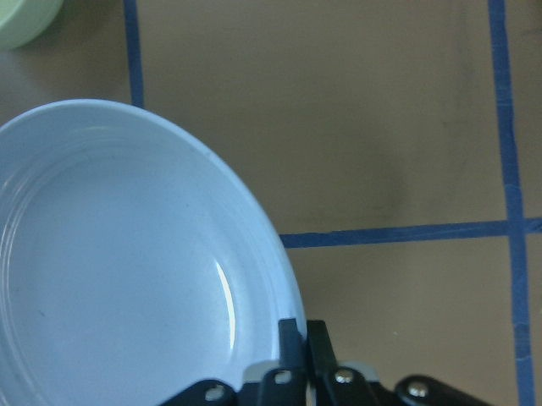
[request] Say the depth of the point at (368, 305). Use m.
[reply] 0.254
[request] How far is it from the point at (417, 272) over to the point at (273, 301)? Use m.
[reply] 0.116
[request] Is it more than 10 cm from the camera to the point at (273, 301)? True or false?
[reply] True.
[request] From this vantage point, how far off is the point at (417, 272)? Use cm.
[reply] 25.0
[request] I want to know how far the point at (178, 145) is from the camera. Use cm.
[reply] 17.9
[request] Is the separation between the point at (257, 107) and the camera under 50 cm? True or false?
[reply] True.
